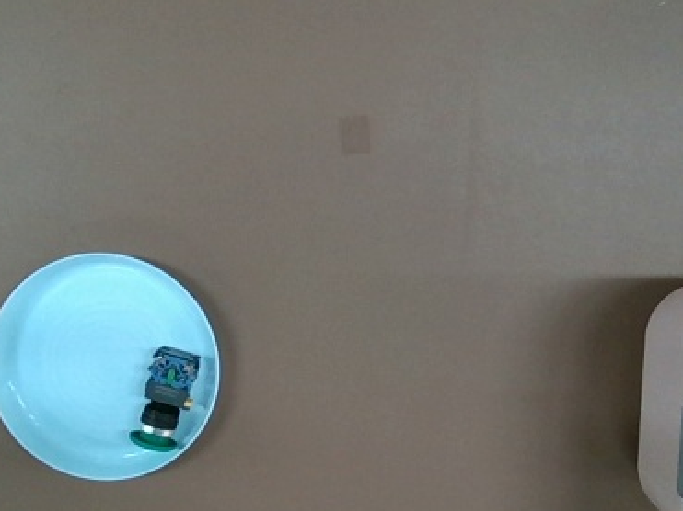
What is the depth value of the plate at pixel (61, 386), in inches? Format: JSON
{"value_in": 22.4}
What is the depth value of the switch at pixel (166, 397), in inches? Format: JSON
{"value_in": 21.5}
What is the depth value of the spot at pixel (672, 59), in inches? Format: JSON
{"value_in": 22.6}
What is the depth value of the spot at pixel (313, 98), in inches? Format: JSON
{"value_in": 22.4}
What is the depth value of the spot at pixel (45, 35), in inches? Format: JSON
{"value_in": 22.1}
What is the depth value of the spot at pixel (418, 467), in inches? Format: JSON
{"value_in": 23.0}
